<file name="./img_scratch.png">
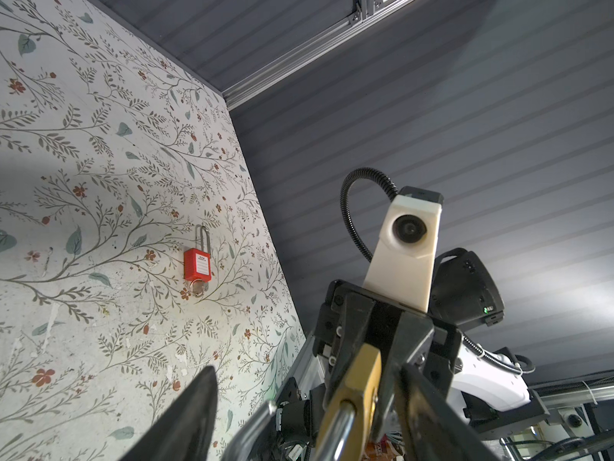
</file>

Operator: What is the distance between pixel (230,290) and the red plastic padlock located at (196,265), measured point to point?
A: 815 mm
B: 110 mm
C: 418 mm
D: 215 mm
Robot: B
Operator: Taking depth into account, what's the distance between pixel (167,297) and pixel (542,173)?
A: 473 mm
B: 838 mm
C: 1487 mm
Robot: B
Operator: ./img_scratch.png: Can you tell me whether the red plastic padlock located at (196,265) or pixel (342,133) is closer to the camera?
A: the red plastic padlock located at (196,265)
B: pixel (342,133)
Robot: A
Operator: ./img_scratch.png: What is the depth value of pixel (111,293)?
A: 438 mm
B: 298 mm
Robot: B
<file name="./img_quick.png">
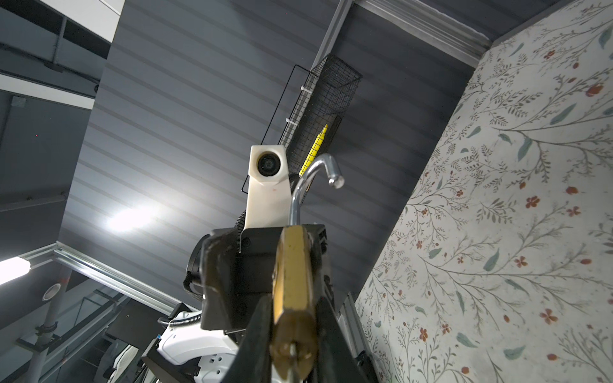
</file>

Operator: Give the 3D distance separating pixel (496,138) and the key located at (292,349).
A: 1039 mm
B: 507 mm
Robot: B
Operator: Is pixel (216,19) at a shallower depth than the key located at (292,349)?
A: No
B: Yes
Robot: A
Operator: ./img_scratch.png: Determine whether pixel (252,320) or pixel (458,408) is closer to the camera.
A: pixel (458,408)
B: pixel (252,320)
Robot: A
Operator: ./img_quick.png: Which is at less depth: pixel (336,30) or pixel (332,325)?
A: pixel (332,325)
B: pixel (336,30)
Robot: A
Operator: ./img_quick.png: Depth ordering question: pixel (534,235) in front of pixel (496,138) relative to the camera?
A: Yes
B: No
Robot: A
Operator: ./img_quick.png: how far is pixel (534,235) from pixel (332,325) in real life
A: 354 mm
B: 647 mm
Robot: A
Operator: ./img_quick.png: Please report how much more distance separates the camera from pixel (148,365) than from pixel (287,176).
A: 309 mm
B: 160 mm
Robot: B
